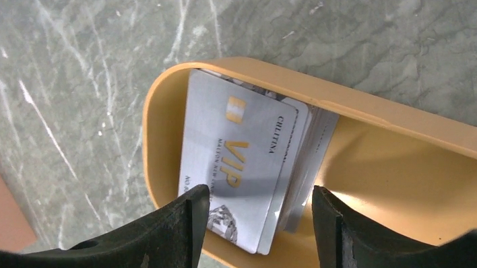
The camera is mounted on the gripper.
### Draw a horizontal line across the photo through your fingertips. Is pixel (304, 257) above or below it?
Below

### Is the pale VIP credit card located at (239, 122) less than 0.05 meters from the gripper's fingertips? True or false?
True

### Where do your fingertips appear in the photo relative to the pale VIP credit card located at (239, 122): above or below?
Below

